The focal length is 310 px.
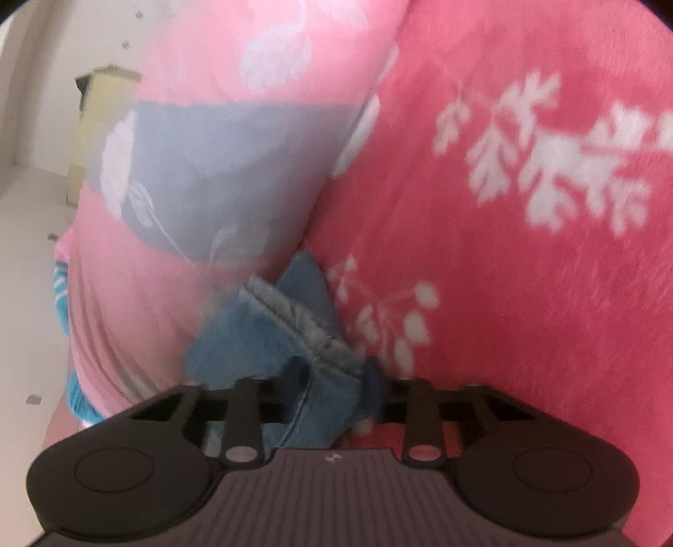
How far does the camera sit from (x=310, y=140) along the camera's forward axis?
9.64 inches

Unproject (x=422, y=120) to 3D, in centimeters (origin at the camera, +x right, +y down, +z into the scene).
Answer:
(5.6, -10.4, 17.5)

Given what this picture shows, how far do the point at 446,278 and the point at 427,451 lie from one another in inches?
3.45

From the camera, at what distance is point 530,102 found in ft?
0.335

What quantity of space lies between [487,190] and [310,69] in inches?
6.88

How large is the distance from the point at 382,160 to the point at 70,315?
51.7cm

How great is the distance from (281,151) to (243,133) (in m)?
0.036

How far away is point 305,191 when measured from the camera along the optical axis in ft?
0.903

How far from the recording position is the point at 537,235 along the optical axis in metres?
0.094

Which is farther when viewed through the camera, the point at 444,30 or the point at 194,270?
the point at 194,270

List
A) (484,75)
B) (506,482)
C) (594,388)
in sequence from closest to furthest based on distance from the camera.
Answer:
(506,482) < (594,388) < (484,75)

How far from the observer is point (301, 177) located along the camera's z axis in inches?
10.40

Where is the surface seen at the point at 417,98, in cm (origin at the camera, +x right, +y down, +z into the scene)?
(5.9, -13.1, 18.7)

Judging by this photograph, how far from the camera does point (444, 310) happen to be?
12.8cm

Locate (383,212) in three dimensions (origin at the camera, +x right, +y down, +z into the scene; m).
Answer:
(0.031, -0.044, 0.187)

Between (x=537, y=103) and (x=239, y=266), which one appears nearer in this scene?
(x=537, y=103)

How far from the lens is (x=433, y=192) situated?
0.495 ft

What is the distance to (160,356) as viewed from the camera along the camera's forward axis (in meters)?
0.342

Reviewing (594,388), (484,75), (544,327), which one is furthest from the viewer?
(484,75)

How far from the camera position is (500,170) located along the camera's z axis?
0.114 metres

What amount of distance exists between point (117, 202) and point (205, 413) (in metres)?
0.332

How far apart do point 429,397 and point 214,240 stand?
0.241 metres

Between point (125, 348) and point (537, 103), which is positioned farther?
point (125, 348)
